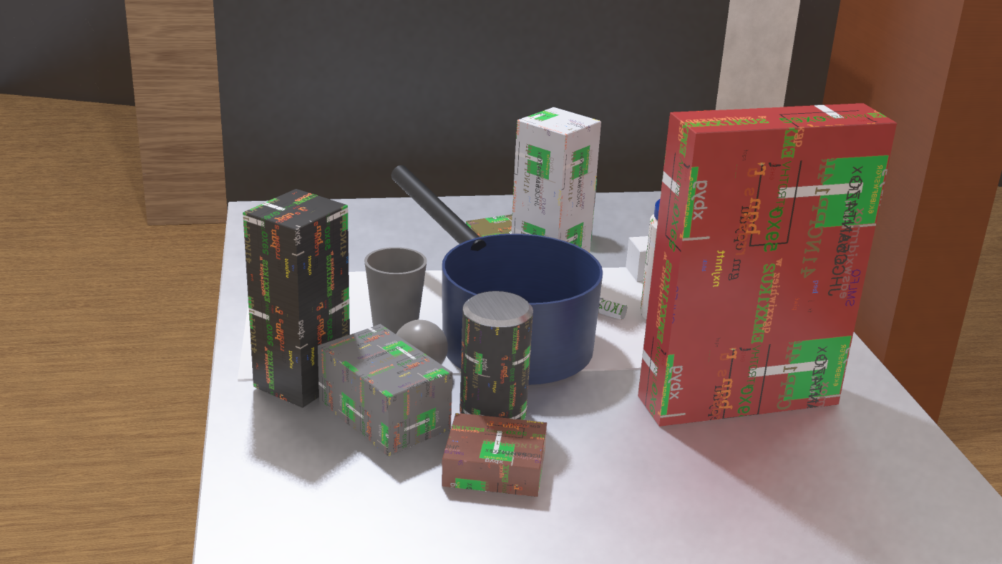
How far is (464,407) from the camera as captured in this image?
111.7 cm

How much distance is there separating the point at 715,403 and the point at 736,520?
15.9 cm

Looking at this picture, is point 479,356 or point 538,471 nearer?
point 538,471

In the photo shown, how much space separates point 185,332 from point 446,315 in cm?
178.4

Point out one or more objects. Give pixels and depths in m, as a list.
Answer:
- box (494, 454): 1.027 m

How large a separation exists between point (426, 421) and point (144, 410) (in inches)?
63.61

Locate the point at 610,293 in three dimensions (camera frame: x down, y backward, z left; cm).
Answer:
(1.4, -138.2, -13.1)

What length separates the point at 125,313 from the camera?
9.558ft

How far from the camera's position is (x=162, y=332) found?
9.310ft

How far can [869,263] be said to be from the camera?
2.45 meters

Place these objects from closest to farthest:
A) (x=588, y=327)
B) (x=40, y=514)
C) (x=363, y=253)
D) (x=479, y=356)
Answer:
1. (x=479, y=356)
2. (x=588, y=327)
3. (x=363, y=253)
4. (x=40, y=514)

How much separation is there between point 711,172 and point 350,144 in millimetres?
799

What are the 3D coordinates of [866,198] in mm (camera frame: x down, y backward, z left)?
(-78, -1078, -340)

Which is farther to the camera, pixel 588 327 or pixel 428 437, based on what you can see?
pixel 588 327

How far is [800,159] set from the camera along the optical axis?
103.9 centimetres

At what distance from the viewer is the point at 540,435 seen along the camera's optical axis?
1058mm

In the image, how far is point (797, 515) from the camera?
40.09 inches

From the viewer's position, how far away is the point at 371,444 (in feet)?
3.57
